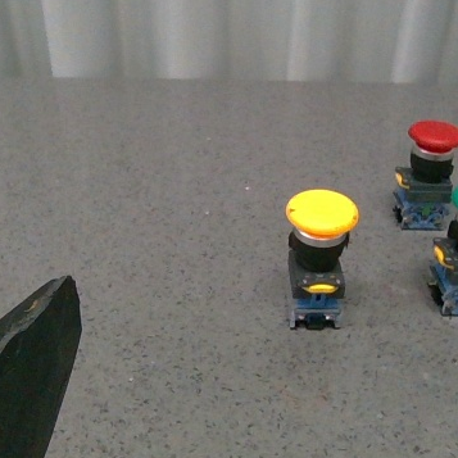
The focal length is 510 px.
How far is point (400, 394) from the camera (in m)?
0.26
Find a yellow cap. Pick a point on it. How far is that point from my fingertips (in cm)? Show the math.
Where the fingertips would meet: pixel (278, 288), depth ≈ 10.2 cm
Yellow cap: pixel (320, 212), depth ≈ 27.6 cm
Ahead = object depth − fingertip depth = 27.6 − 10.2 = 17.4 cm
Right of the fingertips ≈ 3.8 cm
Down from the fingertips ≈ -0.4 cm
Distance = √(ahead² + right² + down²) = √(17.4² + 3.8² + (-0.4)²) = 17.8 cm
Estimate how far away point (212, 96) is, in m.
0.65
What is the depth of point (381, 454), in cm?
23.0
